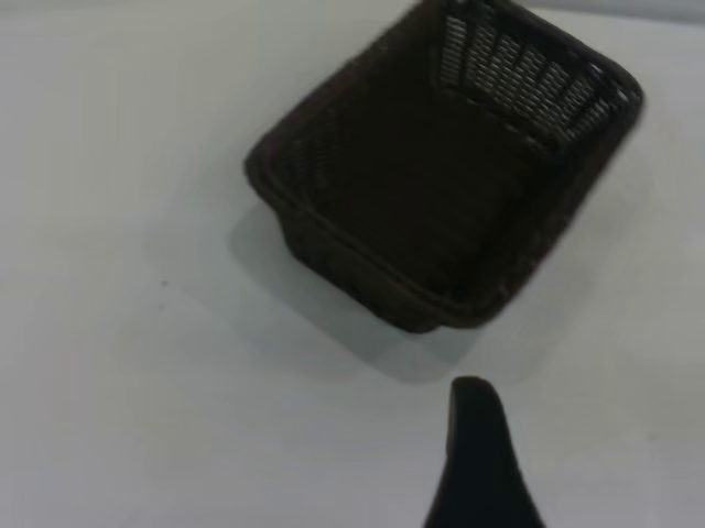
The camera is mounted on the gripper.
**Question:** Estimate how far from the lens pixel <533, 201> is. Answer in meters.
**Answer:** roughly 0.532 meters

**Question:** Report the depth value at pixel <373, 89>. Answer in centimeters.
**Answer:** roughly 51.7 centimeters

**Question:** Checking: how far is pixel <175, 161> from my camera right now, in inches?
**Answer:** roughly 22.0 inches

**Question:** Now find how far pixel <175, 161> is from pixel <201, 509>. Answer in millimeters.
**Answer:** roughly 282 millimeters

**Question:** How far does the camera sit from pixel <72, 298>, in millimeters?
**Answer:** roughly 483 millimeters

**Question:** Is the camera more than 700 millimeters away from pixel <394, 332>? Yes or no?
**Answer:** no

